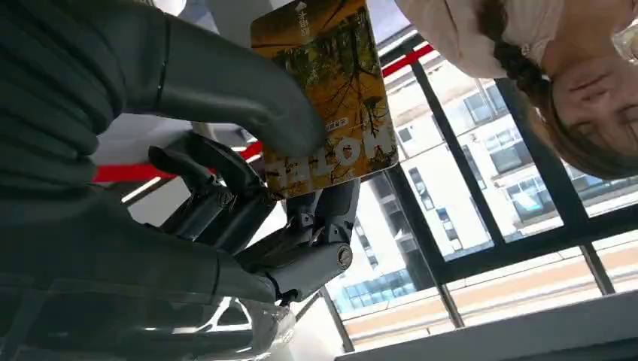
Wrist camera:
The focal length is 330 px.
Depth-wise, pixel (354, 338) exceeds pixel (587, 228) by 4 ft.
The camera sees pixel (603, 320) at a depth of 7 ft.
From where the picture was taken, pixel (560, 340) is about 7 ft away.
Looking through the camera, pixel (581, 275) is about 10 ft away.
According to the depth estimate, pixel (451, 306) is 11 ft from the camera.
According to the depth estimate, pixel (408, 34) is 10 ft from the camera.
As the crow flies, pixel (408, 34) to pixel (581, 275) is 9 ft.
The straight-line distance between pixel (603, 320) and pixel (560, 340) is 1 ft.
